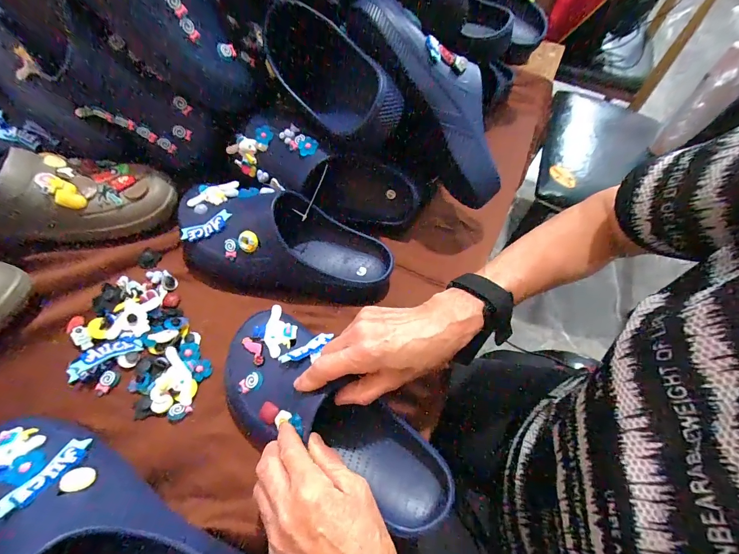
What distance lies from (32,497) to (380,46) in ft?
1.645

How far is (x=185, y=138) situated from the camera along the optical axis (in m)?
0.440

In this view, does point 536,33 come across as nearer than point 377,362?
No

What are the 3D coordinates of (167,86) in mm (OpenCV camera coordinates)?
(-241, -228, 409)

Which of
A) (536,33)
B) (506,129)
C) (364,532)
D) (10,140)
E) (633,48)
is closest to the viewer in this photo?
(364,532)

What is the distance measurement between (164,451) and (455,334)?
0.309 m

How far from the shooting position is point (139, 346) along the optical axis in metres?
0.388

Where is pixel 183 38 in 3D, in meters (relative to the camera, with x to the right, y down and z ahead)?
(-0.204, -0.262, 0.376)

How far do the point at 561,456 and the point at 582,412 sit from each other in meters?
0.053

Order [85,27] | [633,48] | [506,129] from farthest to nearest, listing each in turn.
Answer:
[633,48]
[506,129]
[85,27]

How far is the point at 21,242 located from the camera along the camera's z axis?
42.4 cm

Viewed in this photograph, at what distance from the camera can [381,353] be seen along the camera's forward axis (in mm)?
269

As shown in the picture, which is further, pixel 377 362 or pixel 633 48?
pixel 633 48

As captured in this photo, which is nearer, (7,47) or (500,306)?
(500,306)

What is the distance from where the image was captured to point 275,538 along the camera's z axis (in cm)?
23.3

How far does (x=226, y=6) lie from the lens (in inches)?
16.23

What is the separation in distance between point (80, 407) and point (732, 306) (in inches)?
21.04

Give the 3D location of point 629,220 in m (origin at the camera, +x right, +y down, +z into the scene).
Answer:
(0.213, -0.047, 0.282)

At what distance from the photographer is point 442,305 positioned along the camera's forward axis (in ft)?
1.010

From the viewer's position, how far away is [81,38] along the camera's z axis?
1.200 feet

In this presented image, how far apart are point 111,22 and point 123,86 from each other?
61mm

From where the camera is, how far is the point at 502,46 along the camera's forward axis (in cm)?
54.7

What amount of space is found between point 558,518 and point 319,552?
0.200 metres
